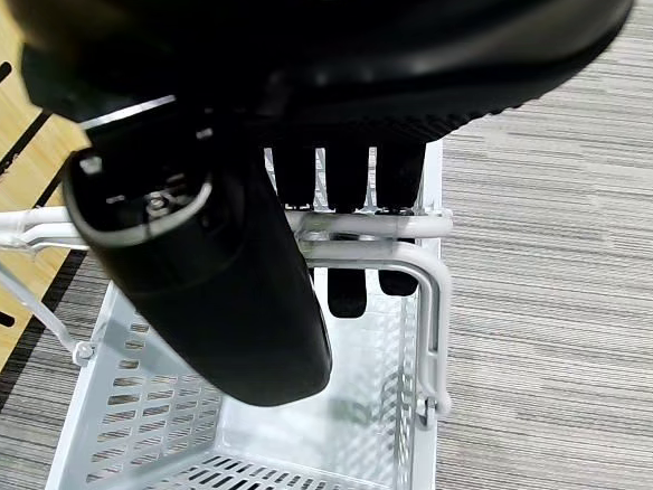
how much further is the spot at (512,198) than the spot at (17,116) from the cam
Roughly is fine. 31 cm
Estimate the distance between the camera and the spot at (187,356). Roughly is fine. 7 cm
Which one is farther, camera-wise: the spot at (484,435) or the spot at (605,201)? the spot at (605,201)
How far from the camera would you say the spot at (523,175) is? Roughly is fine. 89 cm
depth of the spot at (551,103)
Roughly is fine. 105 cm
